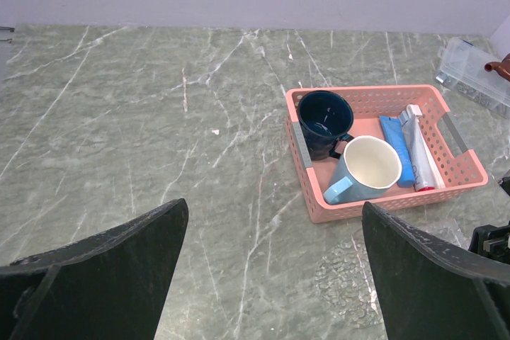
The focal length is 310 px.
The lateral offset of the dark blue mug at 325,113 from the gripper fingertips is 69mm to the right.
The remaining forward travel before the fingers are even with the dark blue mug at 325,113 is 321mm.
